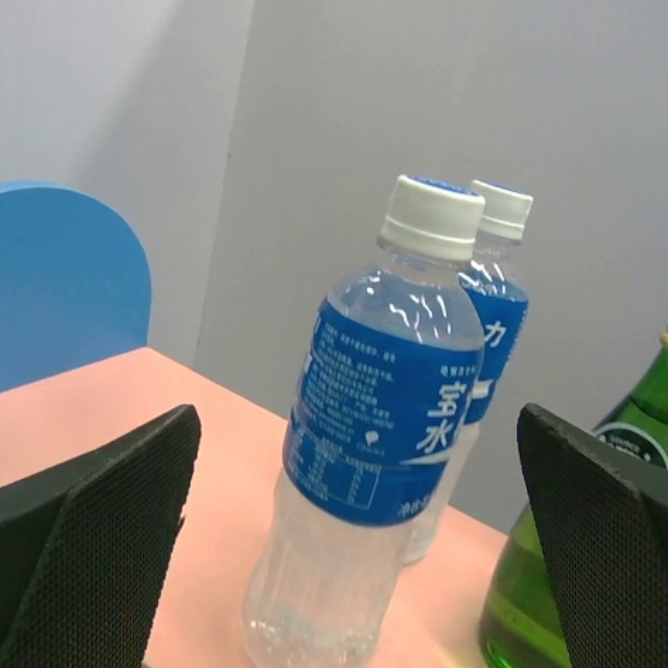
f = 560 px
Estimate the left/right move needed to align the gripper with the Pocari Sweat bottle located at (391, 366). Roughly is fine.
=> right 1 cm
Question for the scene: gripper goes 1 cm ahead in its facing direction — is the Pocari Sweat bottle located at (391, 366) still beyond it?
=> yep
